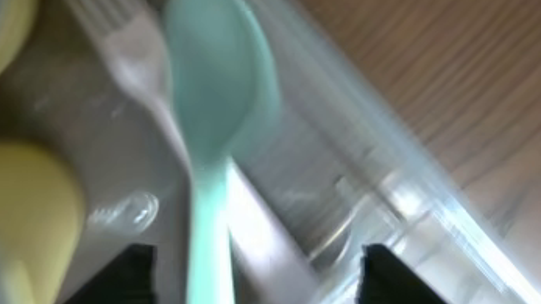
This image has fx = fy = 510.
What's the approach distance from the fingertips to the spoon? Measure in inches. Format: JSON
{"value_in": 4.6}
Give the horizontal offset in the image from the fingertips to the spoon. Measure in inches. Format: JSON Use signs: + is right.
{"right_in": -0.3}
